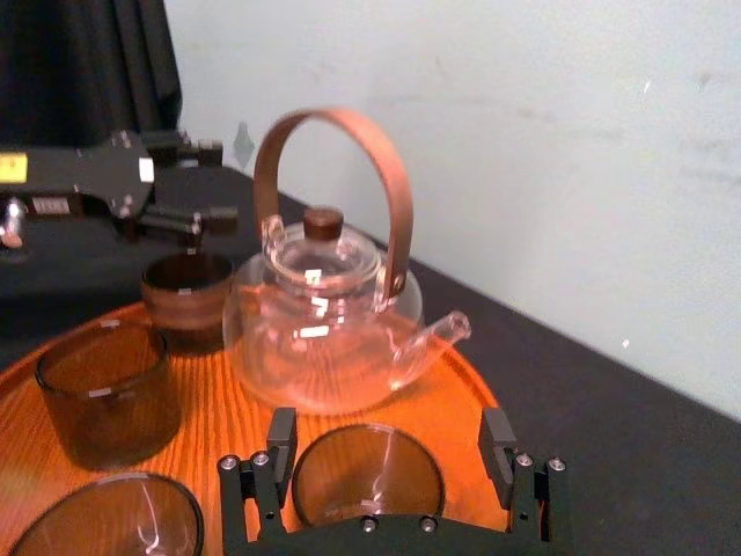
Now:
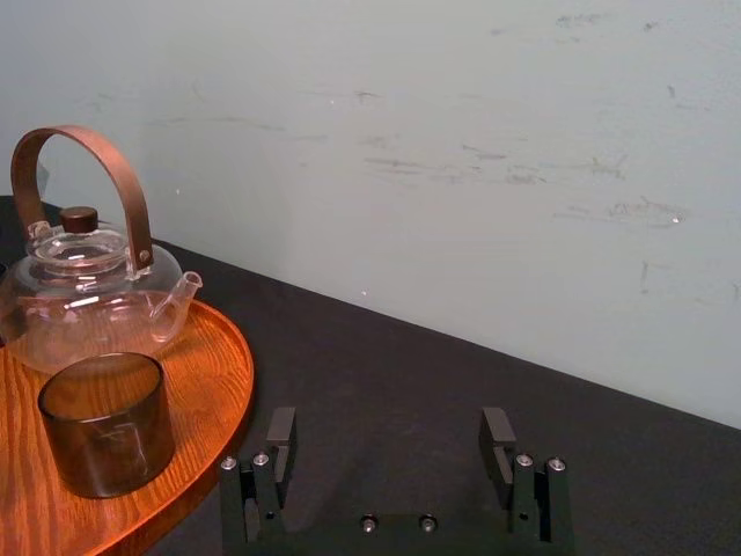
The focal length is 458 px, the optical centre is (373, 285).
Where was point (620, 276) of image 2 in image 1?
out of view
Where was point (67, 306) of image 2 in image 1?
[298, 333]
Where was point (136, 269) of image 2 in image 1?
[385, 297]
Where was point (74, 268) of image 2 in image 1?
[311, 288]
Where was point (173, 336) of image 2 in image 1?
[409, 382]
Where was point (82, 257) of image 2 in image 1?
[320, 274]
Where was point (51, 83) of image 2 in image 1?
[274, 54]
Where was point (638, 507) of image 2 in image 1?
out of view
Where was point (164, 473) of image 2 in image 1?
out of view
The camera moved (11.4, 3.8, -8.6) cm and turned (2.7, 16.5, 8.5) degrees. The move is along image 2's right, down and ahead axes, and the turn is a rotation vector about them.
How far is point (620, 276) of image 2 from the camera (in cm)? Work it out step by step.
Match in image 1: out of view, so can't triangulate
Depth by eye ≈ 38.0 cm
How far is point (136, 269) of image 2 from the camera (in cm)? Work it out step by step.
Match in image 1: (385, 297)
Lens distortion: small
With the camera's turn undone = (385, 297) rotated by (-2.7, -16.5, -8.5) degrees = (254, 328)
Shift in x = 254 - 136 = 118 px
Pixels from centre = 254 - 373 = -119 px
Depth = (focal length × move right - pixels from centre × move ahead) / shift = (458 × 11.4 - (-119) × (-8.6)) / 118 = (5221.2 - 1023.4) / 118 = 4197.8 / 118 = 35.6 cm
